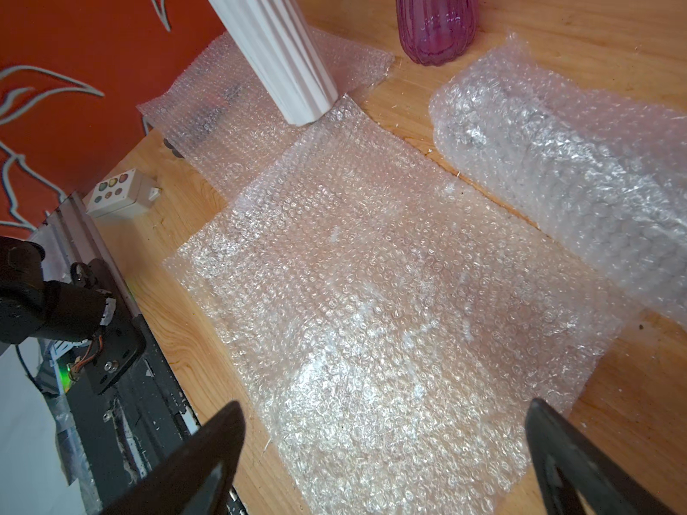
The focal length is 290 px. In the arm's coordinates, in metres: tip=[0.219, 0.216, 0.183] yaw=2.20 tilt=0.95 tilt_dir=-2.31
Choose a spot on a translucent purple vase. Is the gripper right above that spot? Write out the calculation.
Translucent purple vase: pixel (436, 24)
Where the gripper would land: (441, 409)
Error right in the picture ≈ 0.029 m
Error up in the picture ≈ 0.418 m
Picture right, in the arm's axes = (cos(yaw), sin(yaw)) = (cos(2.20), sin(2.20)) = (-0.589, 0.808)
Picture up, in the arm's axes = (-sin(yaw), cos(yaw)) = (-0.808, -0.589)
Move = error right × picture right + error up × picture up = 0.029 × (-0.589, 0.808) + 0.418 × (-0.808, -0.589) = (-0.355, -0.223) m
Target = tip + move = (0.219, 0.216) + (-0.355, -0.223) = (-0.136, -0.007) m
Distance to move = √((-0.355)² + (-0.223)²) = 0.419 m
Lined up (within 0.02 m)? 0.419 ≥ 0.02, so no
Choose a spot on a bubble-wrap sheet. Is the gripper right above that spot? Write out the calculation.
Bubble-wrap sheet: pixel (668, 194)
Where the gripper would land: (441, 409)
Error right in the picture ≈ 0.146 m
Error up in the picture ≈ 0.105 m
Picture right, in the arm's axes = (cos(yaw), sin(yaw)) = (cos(2.20), sin(2.20)) = (-0.589, 0.808)
Picture up, in the arm's axes = (-sin(yaw), cos(yaw)) = (-0.808, -0.589)
Move = error right × picture right + error up × picture up = 0.146 × (-0.589, 0.808) + 0.105 × (-0.808, -0.589) = (-0.171, 0.056) m
Target = tip + move = (0.219, 0.216) + (-0.171, 0.056) = (0.048, 0.272) m
Distance to move = √((-0.171)² + 0.056²) = 0.180 m
Lined up (within 0.02 m)? 0.180 ≥ 0.02, so no
